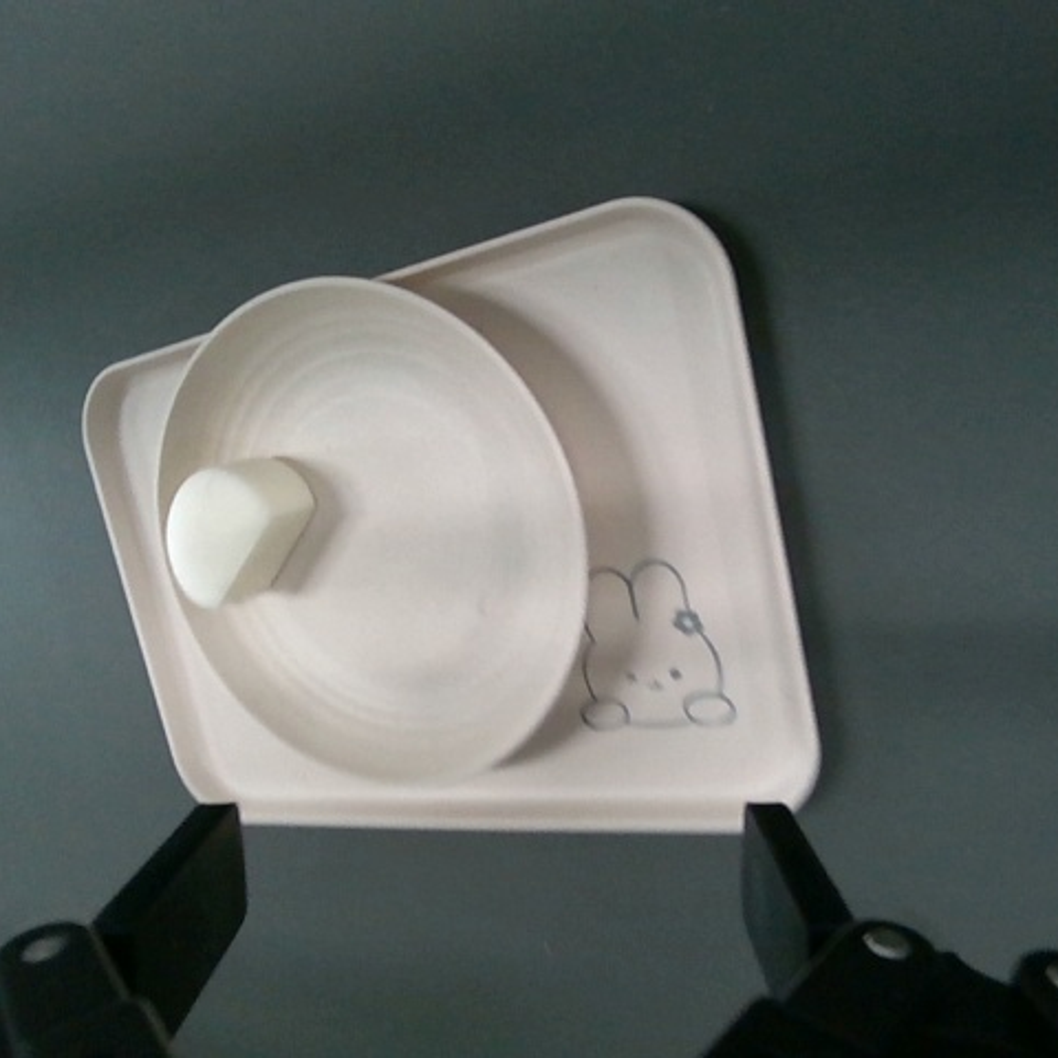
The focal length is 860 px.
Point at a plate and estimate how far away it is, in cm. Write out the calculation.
Pixel: (406, 649)
Opposite edges: (310, 281), (438, 781)
Apparent span = √((438 - 310)² + (781 - 281)²) = 516 px
Real span ≈ 20.1 cm
Depth = focal length · real span / apparent span = 860 · 20.1 / 516 = 33.5 cm
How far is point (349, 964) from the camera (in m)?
0.41
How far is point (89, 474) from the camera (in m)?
0.42
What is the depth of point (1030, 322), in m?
0.24
